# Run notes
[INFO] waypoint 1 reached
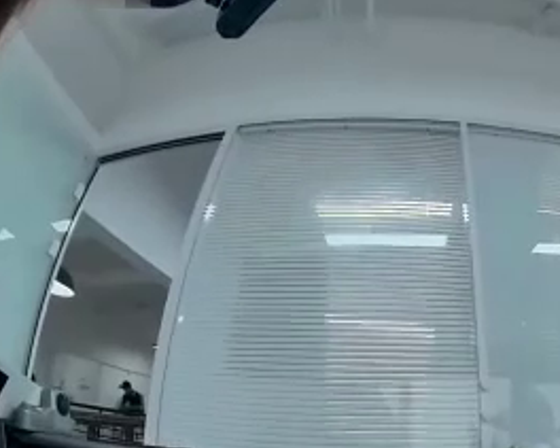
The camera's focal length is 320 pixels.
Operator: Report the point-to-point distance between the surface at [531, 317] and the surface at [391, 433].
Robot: About 62.0cm
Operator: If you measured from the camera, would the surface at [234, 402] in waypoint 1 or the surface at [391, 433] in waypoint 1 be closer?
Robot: The surface at [391, 433] in waypoint 1
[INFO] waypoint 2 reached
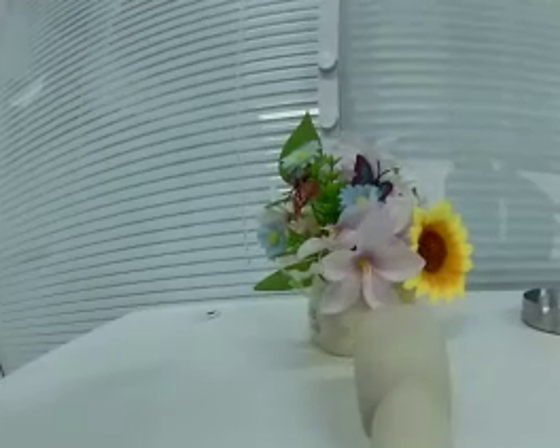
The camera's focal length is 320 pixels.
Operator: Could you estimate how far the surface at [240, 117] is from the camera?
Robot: About 60.1cm
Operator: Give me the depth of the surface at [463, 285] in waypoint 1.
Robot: About 94.8cm
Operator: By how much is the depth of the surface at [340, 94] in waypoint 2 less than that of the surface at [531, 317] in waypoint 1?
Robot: 26.0cm
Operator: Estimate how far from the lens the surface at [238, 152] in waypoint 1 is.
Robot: About 169.9cm
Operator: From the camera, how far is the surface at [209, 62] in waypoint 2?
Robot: About 62.9cm
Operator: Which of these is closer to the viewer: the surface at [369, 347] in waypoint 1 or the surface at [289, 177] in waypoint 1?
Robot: The surface at [369, 347] in waypoint 1
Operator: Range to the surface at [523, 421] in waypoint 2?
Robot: About 12.1cm
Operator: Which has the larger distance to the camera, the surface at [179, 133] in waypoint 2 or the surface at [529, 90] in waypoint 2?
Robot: The surface at [179, 133] in waypoint 2
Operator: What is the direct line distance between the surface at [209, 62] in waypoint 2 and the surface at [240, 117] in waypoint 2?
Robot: About 13.4cm
